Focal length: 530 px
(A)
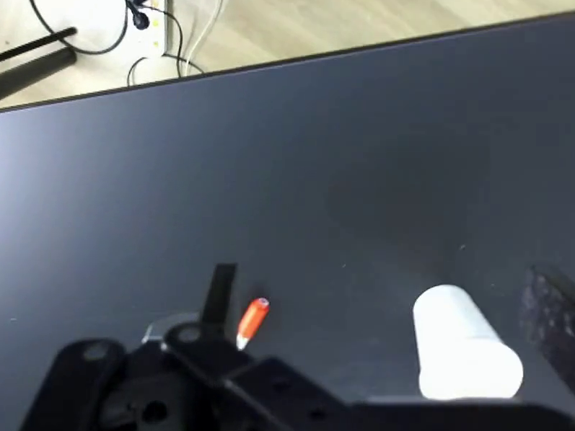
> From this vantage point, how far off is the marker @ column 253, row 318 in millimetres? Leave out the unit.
563
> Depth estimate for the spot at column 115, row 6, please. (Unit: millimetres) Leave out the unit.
1212
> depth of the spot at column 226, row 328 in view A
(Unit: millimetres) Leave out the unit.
132
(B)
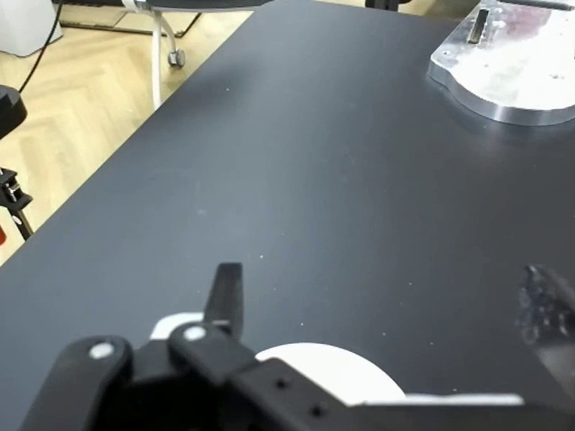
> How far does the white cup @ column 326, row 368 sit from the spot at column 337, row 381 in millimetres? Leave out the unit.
7
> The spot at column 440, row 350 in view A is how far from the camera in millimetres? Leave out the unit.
472
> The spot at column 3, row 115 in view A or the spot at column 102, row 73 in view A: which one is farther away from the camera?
spot at column 102, row 73 in view A
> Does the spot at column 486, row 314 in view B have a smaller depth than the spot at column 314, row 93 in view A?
Yes
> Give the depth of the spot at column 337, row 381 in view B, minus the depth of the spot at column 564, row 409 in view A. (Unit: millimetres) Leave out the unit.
-415
